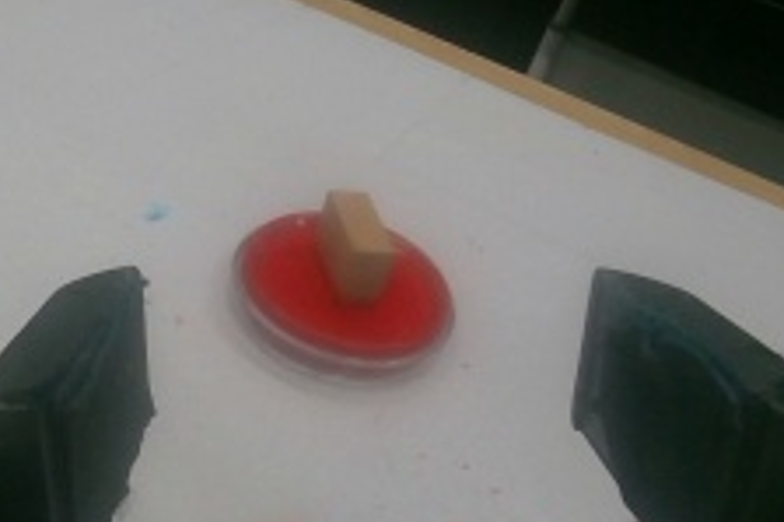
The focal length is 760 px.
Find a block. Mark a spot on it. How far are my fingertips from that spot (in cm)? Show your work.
Where the fingertips would meet: at (362, 359), depth ≈ 11.2 cm
Block: at (355, 243), depth ≈ 24.3 cm
Forward = object depth − fingertip depth = 24.3 − 11.2 = 13.1 cm
Right of the fingertips ≈ 0.8 cm
Down from the fingertips ≈ -2.7 cm
Distance = √(forward² + right² + down²) = √(13.1² + 0.8² + (-2.7)²) = 13.4 cm
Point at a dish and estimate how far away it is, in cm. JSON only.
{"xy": [404, 320], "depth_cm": 25.7}
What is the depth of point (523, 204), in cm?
37.1
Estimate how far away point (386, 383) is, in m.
0.255
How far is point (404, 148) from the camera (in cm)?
38.5
